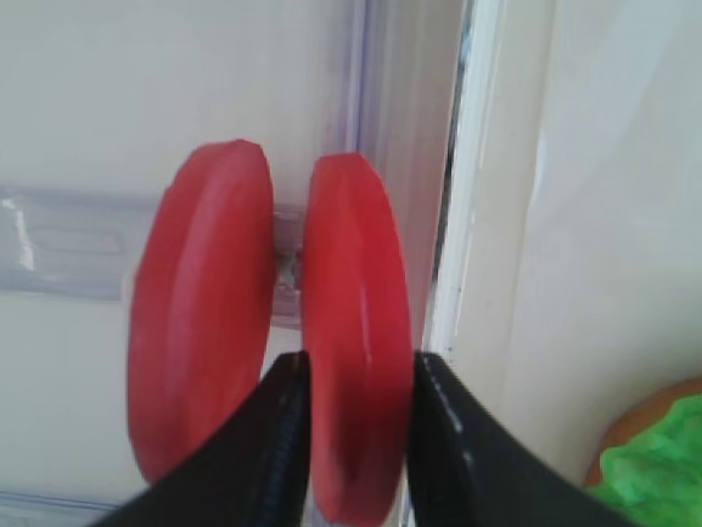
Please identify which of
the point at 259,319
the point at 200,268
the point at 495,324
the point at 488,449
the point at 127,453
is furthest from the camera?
the point at 127,453

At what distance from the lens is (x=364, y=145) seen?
0.560 feet

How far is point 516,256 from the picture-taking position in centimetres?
17.8

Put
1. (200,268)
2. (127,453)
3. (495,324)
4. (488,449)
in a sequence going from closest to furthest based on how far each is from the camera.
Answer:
(488,449), (200,268), (495,324), (127,453)

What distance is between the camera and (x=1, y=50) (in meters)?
0.170

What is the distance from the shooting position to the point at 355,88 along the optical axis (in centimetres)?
16.5

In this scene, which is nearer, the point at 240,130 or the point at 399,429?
the point at 399,429

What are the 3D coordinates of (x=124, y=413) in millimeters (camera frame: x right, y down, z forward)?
(-78, 51, 209)

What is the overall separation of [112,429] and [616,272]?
0.173m

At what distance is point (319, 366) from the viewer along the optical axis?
12.7 centimetres

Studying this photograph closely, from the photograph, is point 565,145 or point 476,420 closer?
point 476,420

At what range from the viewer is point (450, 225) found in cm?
17.7

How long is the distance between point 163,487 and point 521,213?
0.131 meters

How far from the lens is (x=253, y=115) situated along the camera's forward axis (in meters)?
0.170

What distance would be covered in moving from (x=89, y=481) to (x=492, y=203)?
0.562 ft

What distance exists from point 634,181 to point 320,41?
0.096 meters

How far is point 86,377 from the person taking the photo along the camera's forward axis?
0.673 ft

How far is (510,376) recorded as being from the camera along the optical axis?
0.192 metres

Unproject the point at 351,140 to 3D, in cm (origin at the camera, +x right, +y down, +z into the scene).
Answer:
(0.0, -3.5, 17.0)

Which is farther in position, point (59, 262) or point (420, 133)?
point (59, 262)

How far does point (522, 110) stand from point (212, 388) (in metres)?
0.110

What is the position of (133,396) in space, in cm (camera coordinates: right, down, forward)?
(-3.6, 2.2, 10.1)

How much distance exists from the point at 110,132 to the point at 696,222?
0.171 m
